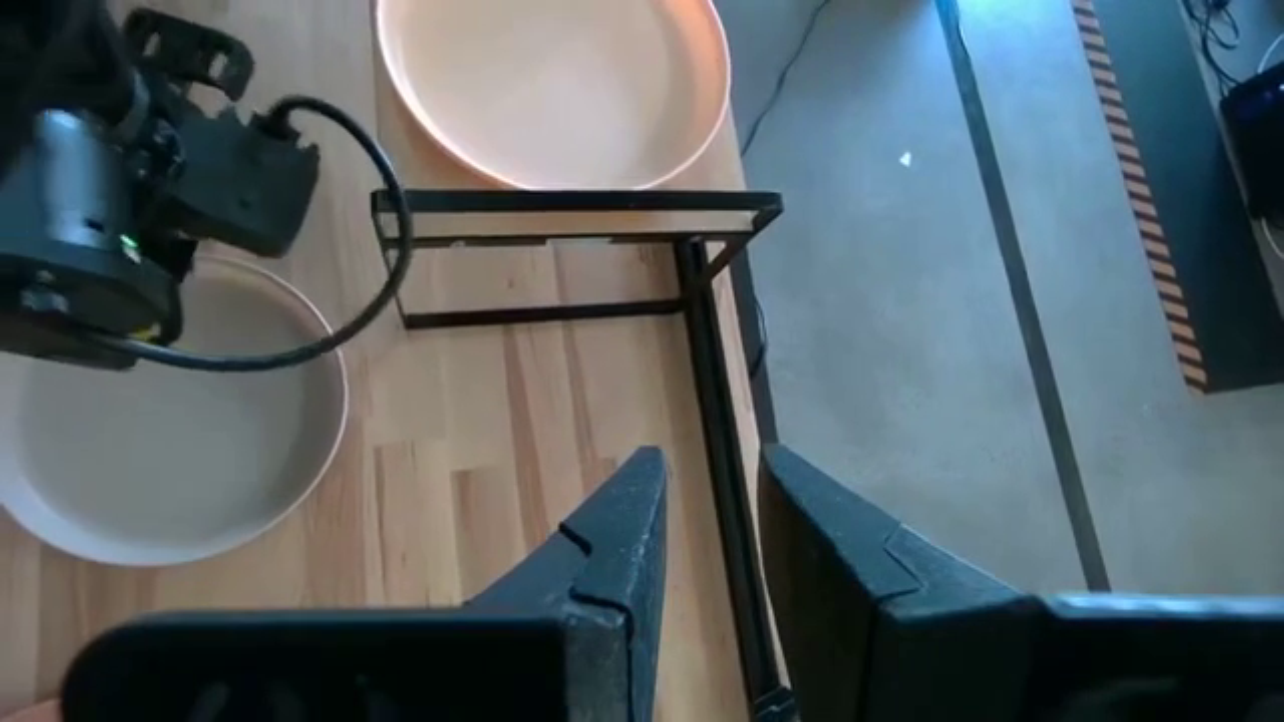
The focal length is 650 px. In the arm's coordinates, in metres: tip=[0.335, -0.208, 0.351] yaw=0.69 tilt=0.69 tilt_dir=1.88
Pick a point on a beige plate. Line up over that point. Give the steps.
Beige plate: pixel (564, 91)
Going straight down, the gripper lands at: (516, 526)
Error right in the picture ≈ -0.002 m
Error up in the picture ≈ 0.229 m
Picture right, in the arm's axes = (cos(yaw), sin(yaw)) = (cos(0.69), sin(0.69)) = (0.771, 0.637)
Picture up, in the arm's axes = (-sin(yaw), cos(yaw)) = (-0.637, 0.771)
Move = error right · picture right + error up · picture up = -0.002 · (0.771, 0.637) + 0.229 · (-0.637, 0.771) = (-0.147, 0.175) m
Target = tip + move = (0.335, -0.208) + (-0.147, 0.175) = (0.188, -0.033) m
Length of the move = √((-0.147)² + 0.175²) = 0.229 m
Already lined up (within 0.02 m)? 0.229 ≥ 0.02, so no
